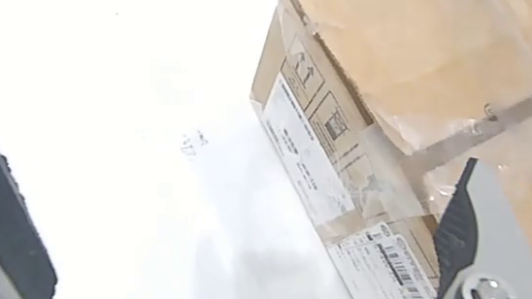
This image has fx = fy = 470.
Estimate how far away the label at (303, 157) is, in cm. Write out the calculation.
Actual size ≈ 10.0 cm
Endpoints: (270, 93), (336, 218)
Size in the image = √((336 − 270)² + (218 − 93)²) = 141 px
Depth = focal length × actual size / size in the image = 470 × 10.0 / 141 = 33.3 cm
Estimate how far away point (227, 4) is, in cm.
43.4
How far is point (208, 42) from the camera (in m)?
0.42
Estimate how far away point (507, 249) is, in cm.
9.7
